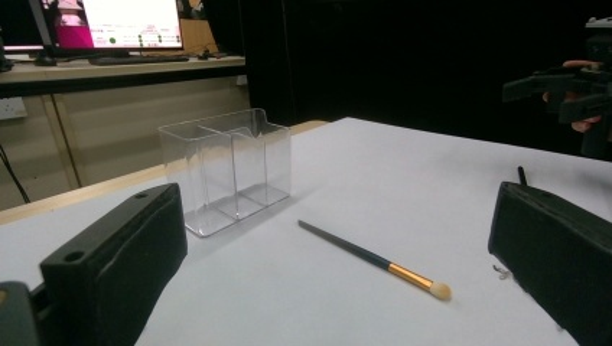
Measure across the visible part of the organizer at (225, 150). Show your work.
Physical span ~ 11.6 cm
Opposite edges: (220, 116), (240, 219)
Span in the image = sqrt((240 - 220)**2 + (219 - 116)**2) = 105 px
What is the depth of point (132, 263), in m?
0.063
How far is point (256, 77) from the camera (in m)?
1.477
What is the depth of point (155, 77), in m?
1.101
